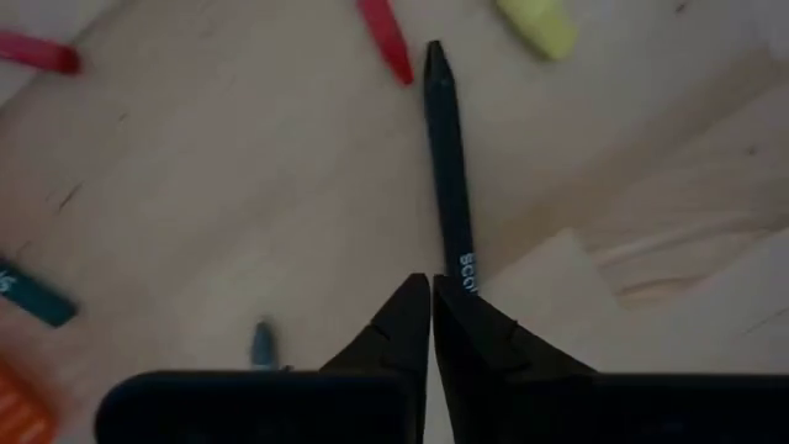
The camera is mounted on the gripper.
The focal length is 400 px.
Prompt: pointing at the black pen at (x=441, y=115): required horizontal and vertical move
Report lengths in centimetres. Roughly is fine.
Response: right by 0cm, up by 5cm

Prompt: Lateral offset direction of the green pen at (x=22, y=290) relative to the TCP: left or right?
Response: left

Prompt: Compute the depth of the black pen at (x=441, y=115) in camera coordinates. Report lengths in centimetres. Roughly is fine.
Response: 12cm

